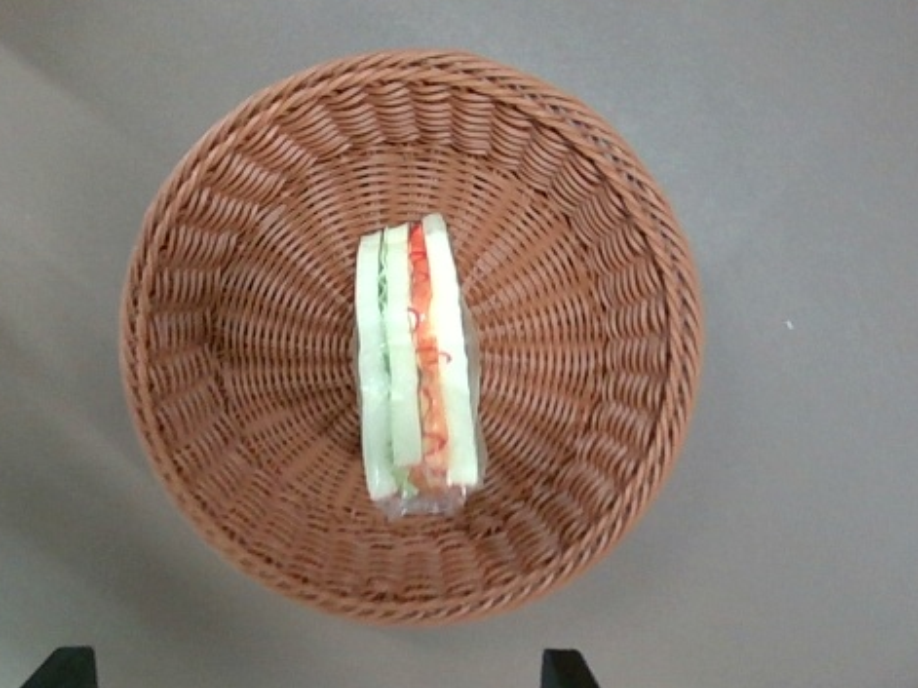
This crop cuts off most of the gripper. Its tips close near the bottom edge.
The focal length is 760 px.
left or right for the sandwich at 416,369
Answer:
right
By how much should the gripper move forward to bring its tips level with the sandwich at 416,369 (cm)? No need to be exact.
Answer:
roughly 18cm
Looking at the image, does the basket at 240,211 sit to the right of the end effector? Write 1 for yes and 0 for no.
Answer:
0
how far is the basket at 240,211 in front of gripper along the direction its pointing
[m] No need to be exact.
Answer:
roughly 0.26m
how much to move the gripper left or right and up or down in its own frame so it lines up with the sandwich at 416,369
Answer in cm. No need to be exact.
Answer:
3cm to the right / 4cm up
